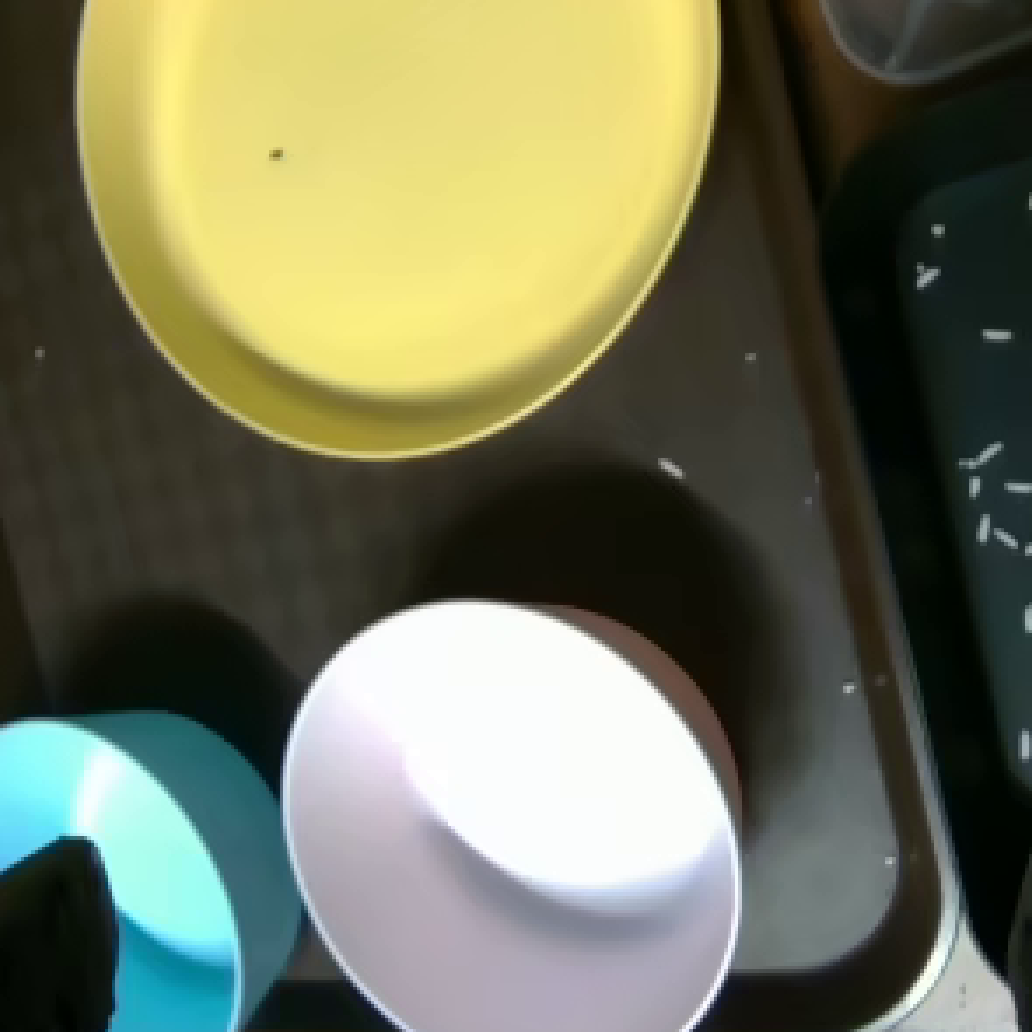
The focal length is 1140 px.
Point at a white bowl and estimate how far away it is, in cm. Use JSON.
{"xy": [509, 788], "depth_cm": 31.3}
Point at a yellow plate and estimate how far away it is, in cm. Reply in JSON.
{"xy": [400, 78], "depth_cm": 29.6}
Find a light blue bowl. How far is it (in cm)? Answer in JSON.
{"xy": [183, 897], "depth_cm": 37.3}
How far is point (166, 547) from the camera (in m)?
0.355
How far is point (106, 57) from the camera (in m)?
0.315
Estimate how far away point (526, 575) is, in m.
0.304
